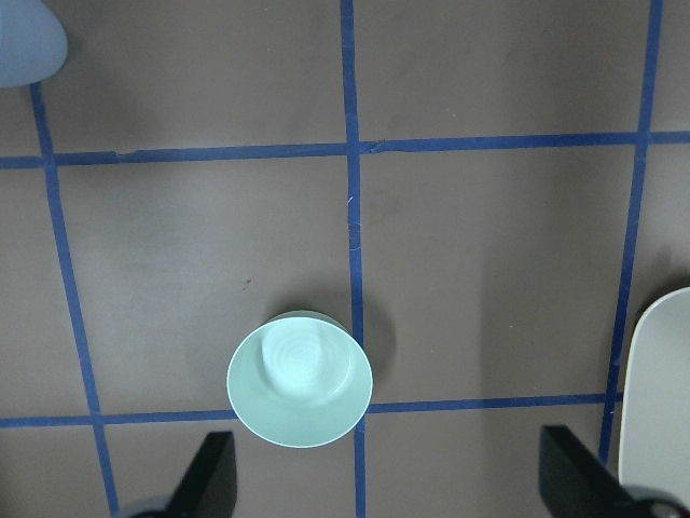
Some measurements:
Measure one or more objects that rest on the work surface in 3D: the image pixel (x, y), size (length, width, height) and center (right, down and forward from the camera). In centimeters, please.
light blue cup: [298, 380], [11.4, 11.3, 3.9], [-3.8, 10.3, 43.7] cm

